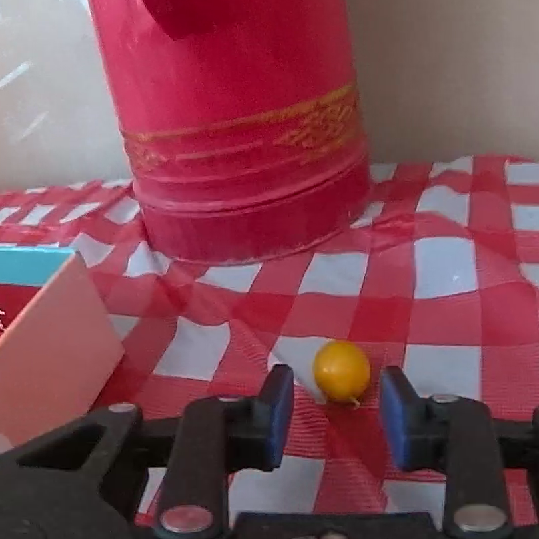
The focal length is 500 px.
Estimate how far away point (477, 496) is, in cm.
6.2
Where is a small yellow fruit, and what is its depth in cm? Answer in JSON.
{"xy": [341, 365], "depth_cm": 16.8}
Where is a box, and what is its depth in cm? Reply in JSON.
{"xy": [26, 353], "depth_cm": 14.9}
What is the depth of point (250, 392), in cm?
18.7
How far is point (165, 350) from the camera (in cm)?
21.2
